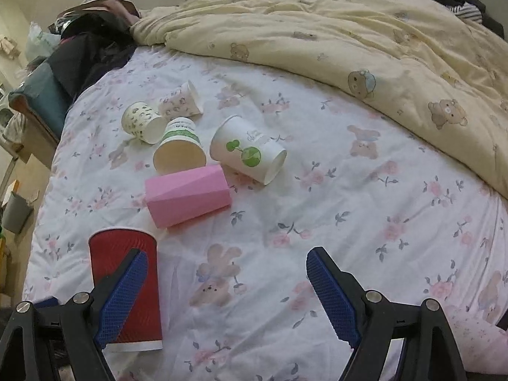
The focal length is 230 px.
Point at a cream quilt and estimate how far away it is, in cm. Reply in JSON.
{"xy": [365, 34], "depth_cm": 35.8}
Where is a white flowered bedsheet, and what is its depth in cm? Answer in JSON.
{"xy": [400, 216], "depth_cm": 20.6}
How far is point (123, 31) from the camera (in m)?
0.88
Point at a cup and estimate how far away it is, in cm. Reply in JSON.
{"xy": [239, 145], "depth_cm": 27.4}
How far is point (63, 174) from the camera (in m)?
0.41
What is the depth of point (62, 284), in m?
0.27
